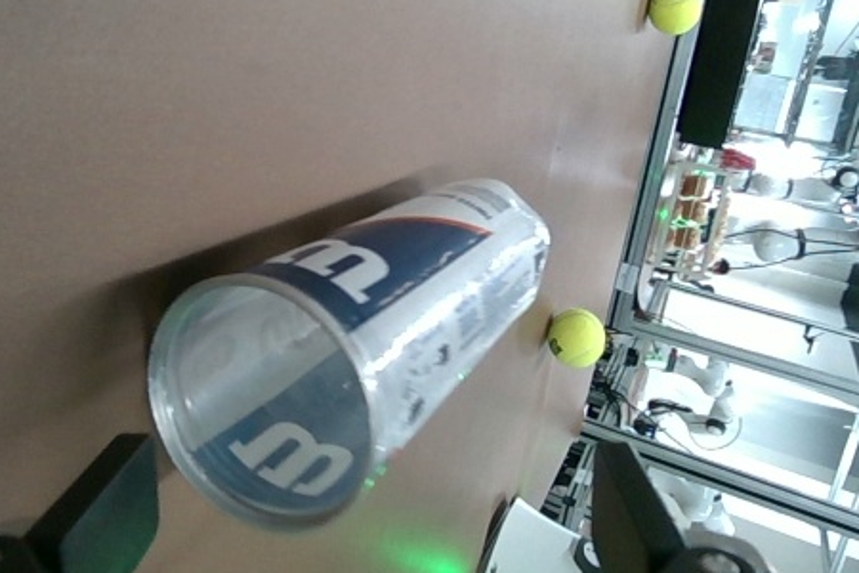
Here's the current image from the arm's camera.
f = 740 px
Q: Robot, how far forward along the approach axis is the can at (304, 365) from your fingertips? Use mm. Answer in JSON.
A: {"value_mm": 60}
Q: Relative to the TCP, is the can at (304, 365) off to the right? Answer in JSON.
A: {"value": false}
